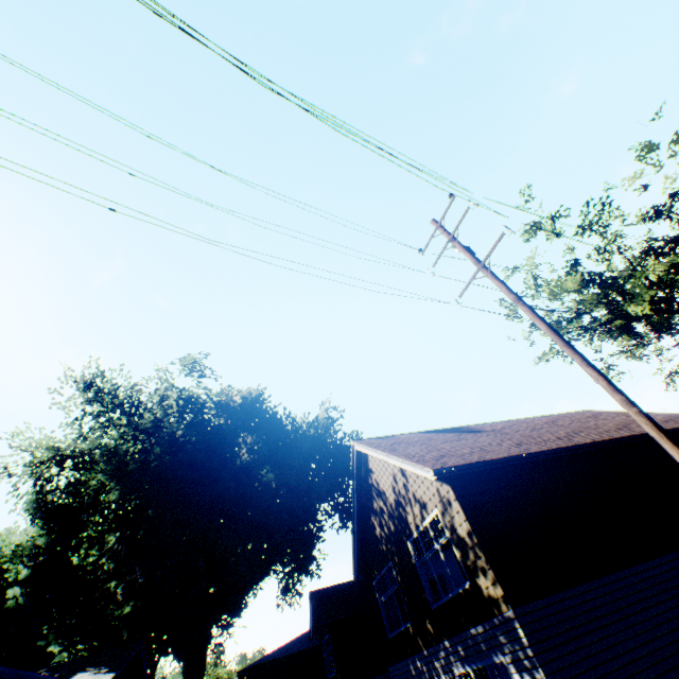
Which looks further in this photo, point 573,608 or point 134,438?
point 134,438

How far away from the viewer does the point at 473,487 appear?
33.3 feet

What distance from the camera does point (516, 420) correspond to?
19.2 m

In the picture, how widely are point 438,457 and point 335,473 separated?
23.8 metres

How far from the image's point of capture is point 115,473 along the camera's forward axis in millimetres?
22688

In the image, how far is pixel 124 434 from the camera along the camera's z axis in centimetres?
2820

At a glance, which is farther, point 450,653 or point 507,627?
point 450,653

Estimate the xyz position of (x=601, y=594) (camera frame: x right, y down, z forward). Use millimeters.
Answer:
(6596, 6435, 8562)

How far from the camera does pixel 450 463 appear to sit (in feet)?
34.7

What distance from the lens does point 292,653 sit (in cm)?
3844

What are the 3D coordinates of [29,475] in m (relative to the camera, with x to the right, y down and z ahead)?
(-21.22, 9.32, 23.22)

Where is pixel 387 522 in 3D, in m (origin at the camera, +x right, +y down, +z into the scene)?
(2.00, 7.58, 14.06)

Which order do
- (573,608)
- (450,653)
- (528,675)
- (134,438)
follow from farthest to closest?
(134,438), (450,653), (573,608), (528,675)

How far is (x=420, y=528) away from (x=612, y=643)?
205 inches

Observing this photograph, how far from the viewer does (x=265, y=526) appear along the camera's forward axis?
29.6 meters

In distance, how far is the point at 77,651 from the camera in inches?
826

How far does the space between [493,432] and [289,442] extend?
22.2m

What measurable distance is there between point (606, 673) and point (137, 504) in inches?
1135

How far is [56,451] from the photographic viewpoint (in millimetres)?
23922

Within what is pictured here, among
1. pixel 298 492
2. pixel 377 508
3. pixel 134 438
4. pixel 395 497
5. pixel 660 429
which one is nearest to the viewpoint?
pixel 660 429

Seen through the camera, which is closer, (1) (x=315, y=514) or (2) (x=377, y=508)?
(2) (x=377, y=508)

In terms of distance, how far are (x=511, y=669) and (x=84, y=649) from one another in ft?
87.1

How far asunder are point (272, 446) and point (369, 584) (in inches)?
707
